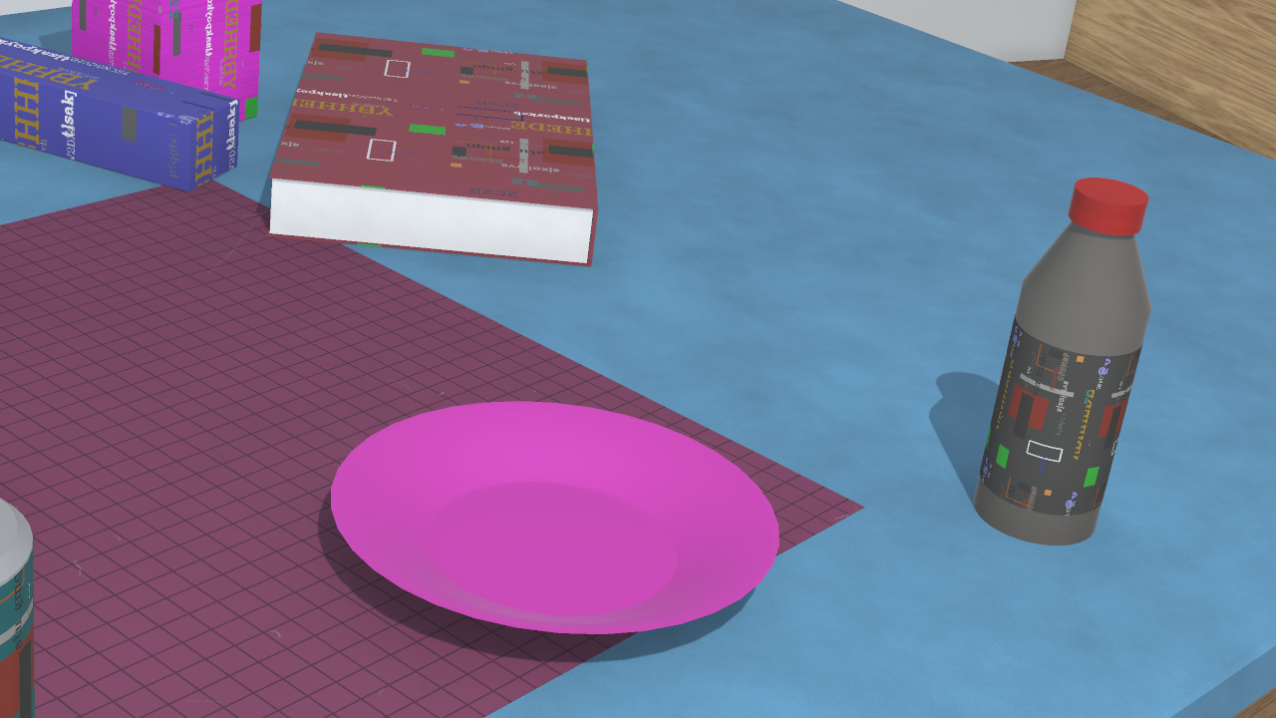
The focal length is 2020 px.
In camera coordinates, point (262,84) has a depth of 126.1 cm.
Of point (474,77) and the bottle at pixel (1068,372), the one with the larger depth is point (474,77).
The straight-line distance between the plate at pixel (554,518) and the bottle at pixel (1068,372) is 21.8 cm.
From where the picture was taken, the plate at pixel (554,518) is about 82.2 cm away.
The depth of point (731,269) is 108.7 cm.
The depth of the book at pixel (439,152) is 109.7 cm.
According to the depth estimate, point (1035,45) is 418.2 cm from the camera.
